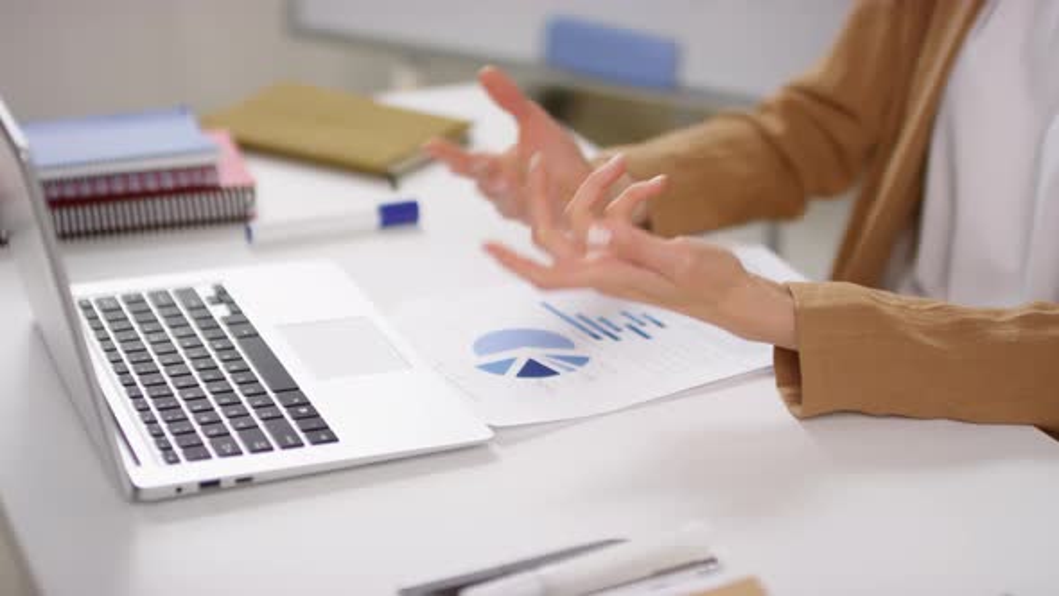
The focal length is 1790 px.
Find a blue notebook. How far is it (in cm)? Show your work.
Pixel: (119, 144)
Endpoints: (29, 148), (210, 140)
Span in the image = √((210 − 29)² + (148 − 140)²) = 181 px
True span ≈ 14.1 cm
Depth = focal length × true span ÷ span in the image = 1790 × 14.1 ÷ 181 = 139.4 cm
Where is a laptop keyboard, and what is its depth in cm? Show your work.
Pixel: (201, 376)
Endpoints: (81, 300), (323, 444)
Span in the image = √((323 − 81)² + (444 − 300)²) = 282 px
True span ≈ 17.8 cm
Depth = focal length × true span ÷ span in the image = 1790 × 17.8 ÷ 282 = 113.0 cm
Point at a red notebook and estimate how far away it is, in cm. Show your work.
Pixel: (164, 201)
Endpoints: (56, 227), (253, 184)
Span in the image = √((253 − 56)² + (227 − 184)²) = 202 px
True span ≈ 15.6 cm
Depth = focal length × true span ÷ span in the image = 1790 × 15.6 ÷ 202 = 138.2 cm
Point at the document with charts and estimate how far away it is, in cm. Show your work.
Pixel: (575, 347)
Endpoints: (420, 350), (769, 347)
Span in the image = √((769 − 420)² + (350 − 347)²) = 349 px
True span ≈ 23.5 cm
Depth = focal length × true span ÷ span in the image = 1790 × 23.5 ÷ 349 = 120.5 cm
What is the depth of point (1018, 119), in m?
1.395
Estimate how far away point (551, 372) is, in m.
1.183
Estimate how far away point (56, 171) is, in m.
1.342
